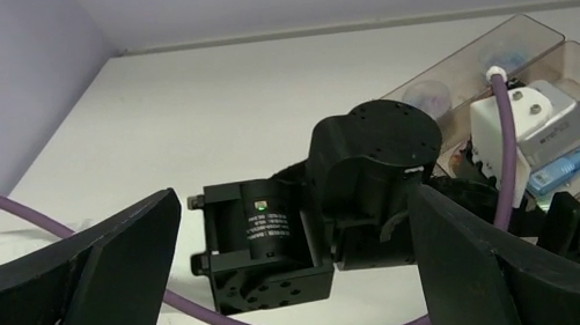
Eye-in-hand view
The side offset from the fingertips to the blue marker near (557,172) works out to 265 millimetres to the right.
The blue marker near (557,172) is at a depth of 474 millimetres.
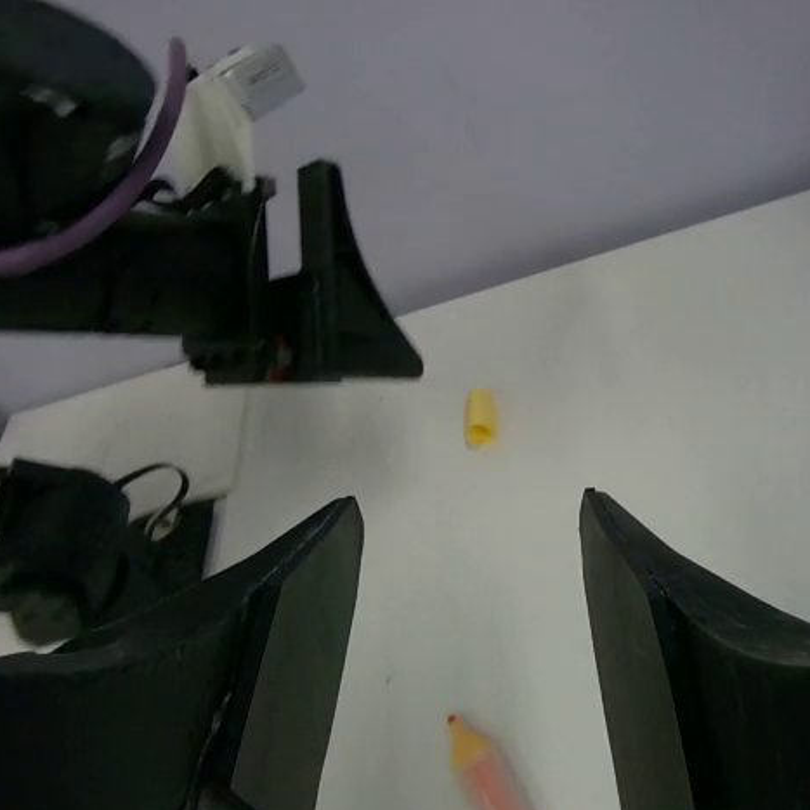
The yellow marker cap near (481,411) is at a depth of 504 millimetres.
